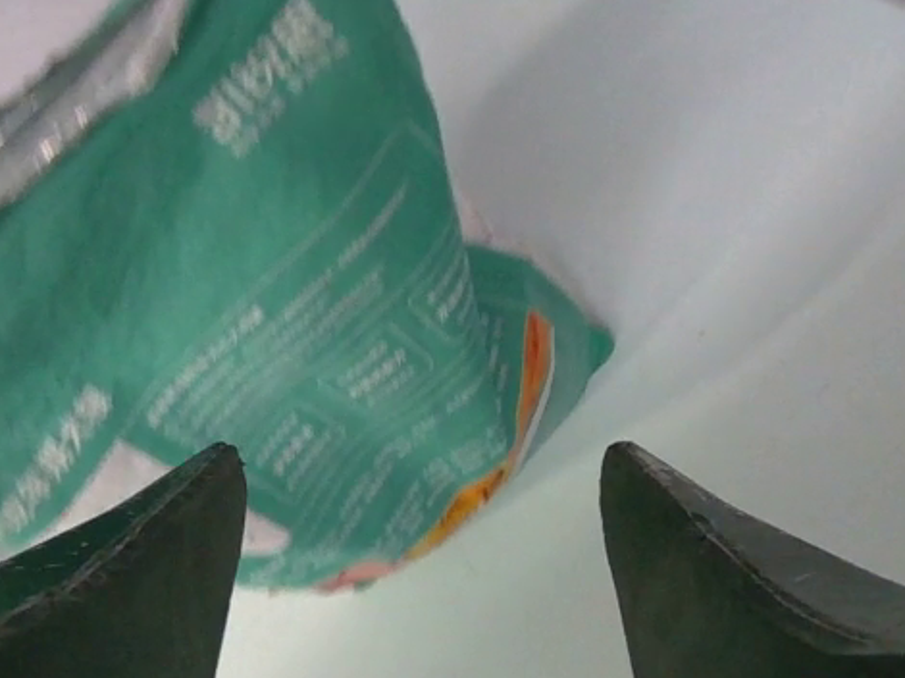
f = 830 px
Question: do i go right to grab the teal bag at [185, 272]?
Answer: Nope.

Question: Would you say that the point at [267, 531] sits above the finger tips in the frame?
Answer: Nope.

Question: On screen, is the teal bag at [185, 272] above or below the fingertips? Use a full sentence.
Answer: In the photo, the teal bag at [185, 272] is above the fingertips.

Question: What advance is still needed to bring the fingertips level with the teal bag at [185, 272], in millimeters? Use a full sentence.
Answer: The remaining forward travel before the fingers are even with the teal bag at [185, 272] is 76mm.

